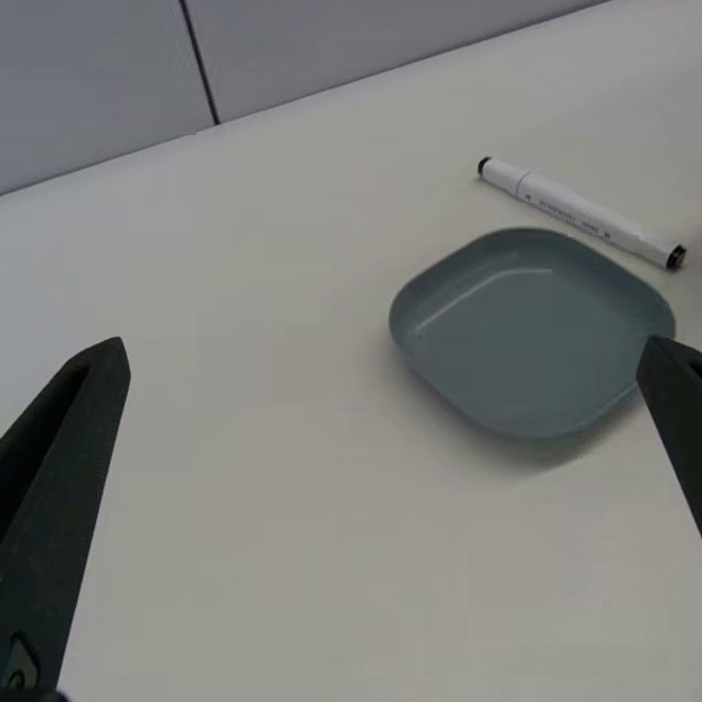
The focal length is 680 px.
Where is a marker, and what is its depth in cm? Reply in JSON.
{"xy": [581, 214], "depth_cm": 43.1}
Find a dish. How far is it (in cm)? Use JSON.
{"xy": [532, 327], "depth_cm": 38.6}
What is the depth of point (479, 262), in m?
0.411
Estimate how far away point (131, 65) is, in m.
0.528
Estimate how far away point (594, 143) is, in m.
0.492
